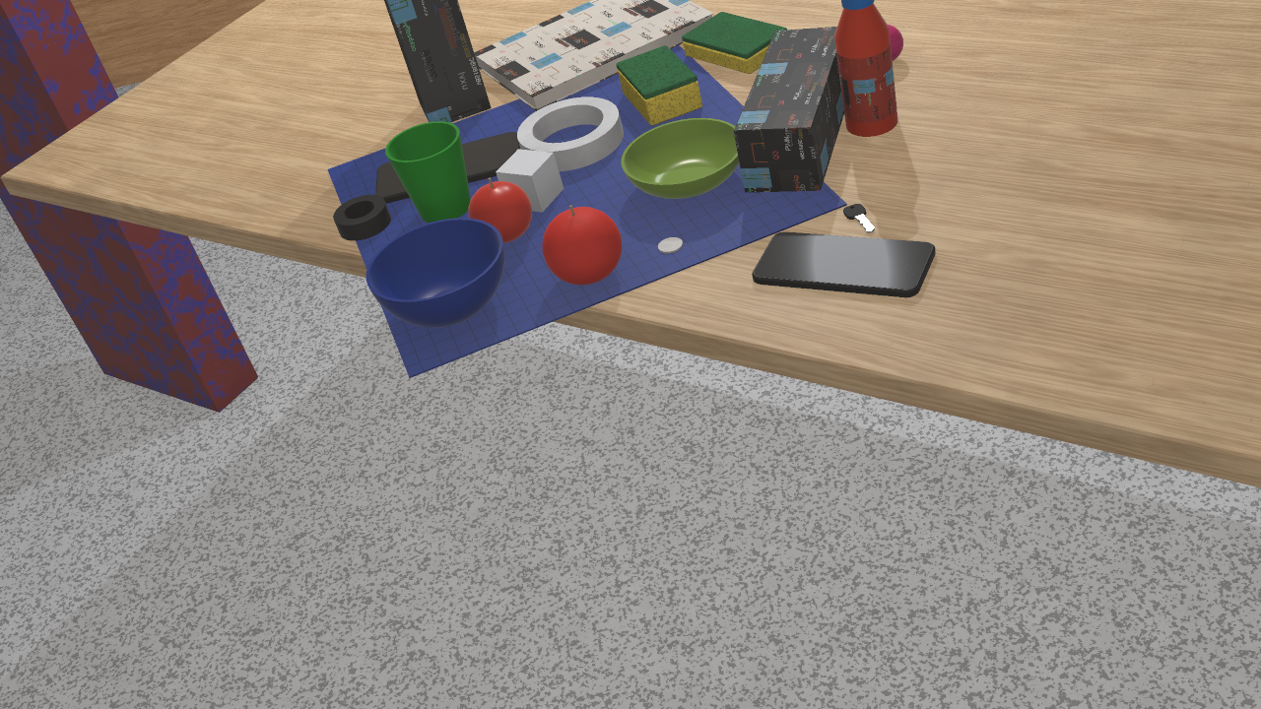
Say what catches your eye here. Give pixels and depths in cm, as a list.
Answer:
- key [859,216]: 119.7 cm
- bowl [438,272]: 124.9 cm

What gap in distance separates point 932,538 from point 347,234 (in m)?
1.025

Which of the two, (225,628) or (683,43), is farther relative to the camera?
(225,628)

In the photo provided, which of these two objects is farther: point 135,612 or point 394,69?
point 135,612

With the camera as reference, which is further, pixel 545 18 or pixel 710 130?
pixel 545 18

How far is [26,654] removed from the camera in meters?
2.177

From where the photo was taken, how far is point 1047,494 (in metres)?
1.981

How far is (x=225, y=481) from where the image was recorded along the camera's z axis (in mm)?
2416

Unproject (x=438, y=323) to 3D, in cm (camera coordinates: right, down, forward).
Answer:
(-16.7, -2.7, 117.1)

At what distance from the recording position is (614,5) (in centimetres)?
161.7

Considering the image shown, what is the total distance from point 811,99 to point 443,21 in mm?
438

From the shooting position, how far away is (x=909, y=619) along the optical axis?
185.9cm

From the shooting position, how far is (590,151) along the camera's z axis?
1362mm

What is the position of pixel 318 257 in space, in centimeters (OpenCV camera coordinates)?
(-31.7, -9.9, 137.1)

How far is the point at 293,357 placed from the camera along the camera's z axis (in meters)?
2.672

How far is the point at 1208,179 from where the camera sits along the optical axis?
1.134m

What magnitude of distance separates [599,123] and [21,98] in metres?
1.263

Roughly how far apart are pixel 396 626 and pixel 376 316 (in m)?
0.847
